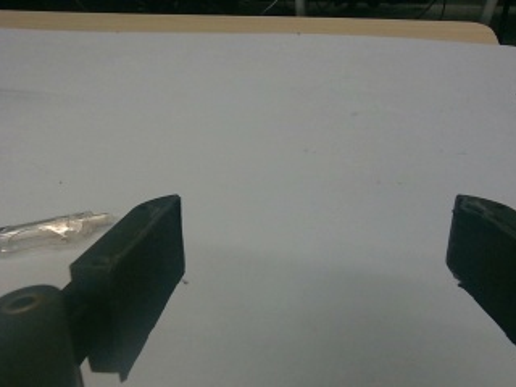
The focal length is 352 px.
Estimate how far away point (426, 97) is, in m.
0.260
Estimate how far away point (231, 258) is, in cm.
18.2
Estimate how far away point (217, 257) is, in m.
0.183
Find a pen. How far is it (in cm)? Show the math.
Position in the image: (23, 234)
Opposite edges: (25, 222), (31, 249)
Span in pixels = sqrt((31 - 25)^2 + (249 - 222)^2) = 28 px
Actual span: about 1.5 cm
Depth = focal length * actual span / span in pixels = 352 * 1.5 / 28 = 18.9 cm
